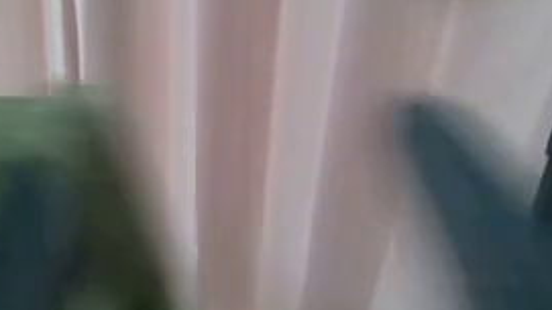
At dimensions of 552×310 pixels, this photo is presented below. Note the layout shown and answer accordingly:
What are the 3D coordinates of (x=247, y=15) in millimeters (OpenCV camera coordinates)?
(-34, -165, 782)

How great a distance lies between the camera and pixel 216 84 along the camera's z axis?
0.847 metres

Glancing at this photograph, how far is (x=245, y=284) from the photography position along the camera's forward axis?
1.025 meters

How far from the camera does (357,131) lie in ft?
2.697

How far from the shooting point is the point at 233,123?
2.858 ft

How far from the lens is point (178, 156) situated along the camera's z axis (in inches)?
36.60

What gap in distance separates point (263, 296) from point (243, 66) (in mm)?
386

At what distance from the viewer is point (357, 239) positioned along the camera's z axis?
2.988 ft

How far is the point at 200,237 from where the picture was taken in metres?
0.999

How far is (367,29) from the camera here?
75.0cm

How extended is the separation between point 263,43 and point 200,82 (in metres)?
0.107

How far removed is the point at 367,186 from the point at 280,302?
0.266 meters

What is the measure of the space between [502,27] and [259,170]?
0.353 m

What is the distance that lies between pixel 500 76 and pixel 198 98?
363 mm

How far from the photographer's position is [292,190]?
900 millimetres

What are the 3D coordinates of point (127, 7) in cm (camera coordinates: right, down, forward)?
(-18.9, -18.8, 82.3)

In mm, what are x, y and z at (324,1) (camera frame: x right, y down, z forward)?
(53, -172, 746)

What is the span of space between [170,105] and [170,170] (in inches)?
4.33
